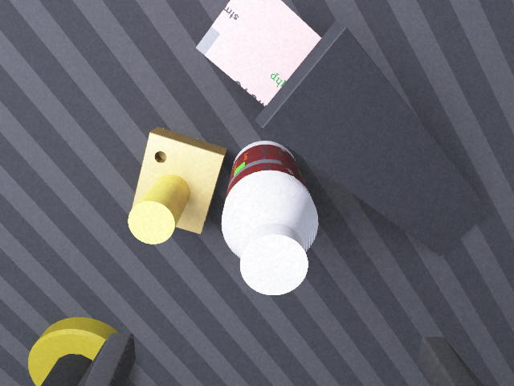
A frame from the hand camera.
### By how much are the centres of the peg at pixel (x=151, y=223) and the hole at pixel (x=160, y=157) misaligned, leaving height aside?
1 inch

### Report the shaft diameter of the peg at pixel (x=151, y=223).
1 inch

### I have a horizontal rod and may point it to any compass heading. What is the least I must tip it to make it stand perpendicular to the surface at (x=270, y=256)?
90 degrees

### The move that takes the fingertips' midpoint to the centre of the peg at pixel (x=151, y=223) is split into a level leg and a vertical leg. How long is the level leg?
3 inches

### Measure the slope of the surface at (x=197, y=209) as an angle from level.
0 degrees

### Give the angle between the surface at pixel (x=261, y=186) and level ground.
66 degrees

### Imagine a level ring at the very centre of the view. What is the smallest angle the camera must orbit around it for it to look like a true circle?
18 degrees

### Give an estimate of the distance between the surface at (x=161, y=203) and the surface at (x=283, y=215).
3 inches

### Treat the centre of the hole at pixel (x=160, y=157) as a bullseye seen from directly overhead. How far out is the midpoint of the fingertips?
3 inches

